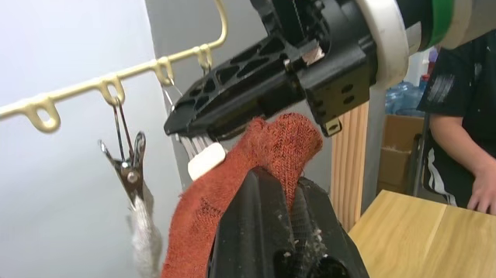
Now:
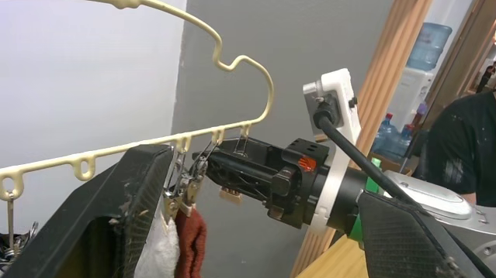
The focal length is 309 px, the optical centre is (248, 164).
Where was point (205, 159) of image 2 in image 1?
moved
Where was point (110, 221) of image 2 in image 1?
on the gripper
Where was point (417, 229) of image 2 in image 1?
on the gripper
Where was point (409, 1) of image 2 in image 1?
out of view
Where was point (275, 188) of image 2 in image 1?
moved
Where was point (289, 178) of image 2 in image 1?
moved
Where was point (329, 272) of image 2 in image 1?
hidden
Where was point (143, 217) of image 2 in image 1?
on the gripper
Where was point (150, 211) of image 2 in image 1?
on the gripper
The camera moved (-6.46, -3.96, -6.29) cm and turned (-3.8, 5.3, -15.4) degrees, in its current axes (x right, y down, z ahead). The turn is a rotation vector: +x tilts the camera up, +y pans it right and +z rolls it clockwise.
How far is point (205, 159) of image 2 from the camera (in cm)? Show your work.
In image 1: it moved, so can't triangulate
Depth by eye ≈ 21.8 cm
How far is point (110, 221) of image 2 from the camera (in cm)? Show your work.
In image 1: it moves with the camera, so can't triangulate
Depth by eye ≈ 6.4 cm
